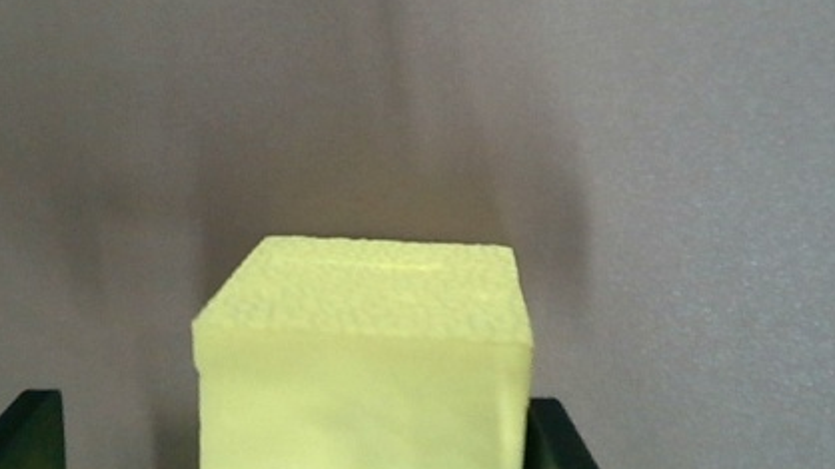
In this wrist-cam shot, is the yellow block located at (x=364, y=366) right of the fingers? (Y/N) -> Y
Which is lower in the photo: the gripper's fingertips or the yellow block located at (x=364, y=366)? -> the gripper's fingertips
